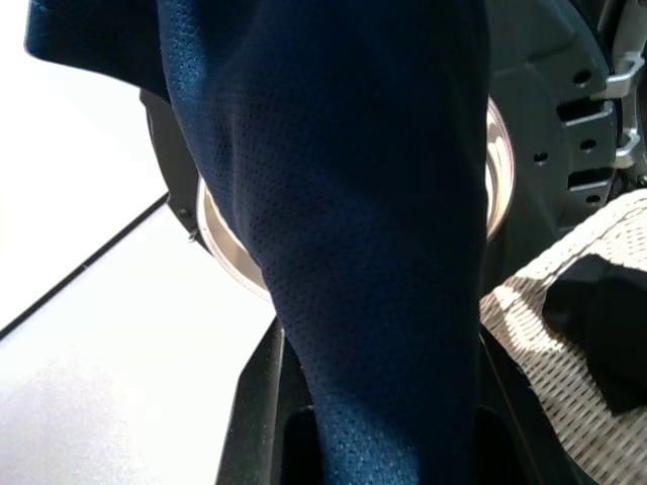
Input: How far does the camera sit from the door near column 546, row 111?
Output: 28.7 cm
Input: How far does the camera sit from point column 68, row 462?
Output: 97.3 cm
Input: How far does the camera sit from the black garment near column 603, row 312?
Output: 27.0 cm
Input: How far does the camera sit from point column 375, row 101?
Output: 6.1 cm
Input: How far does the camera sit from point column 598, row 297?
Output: 27.5 cm
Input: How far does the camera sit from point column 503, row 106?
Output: 29.1 cm
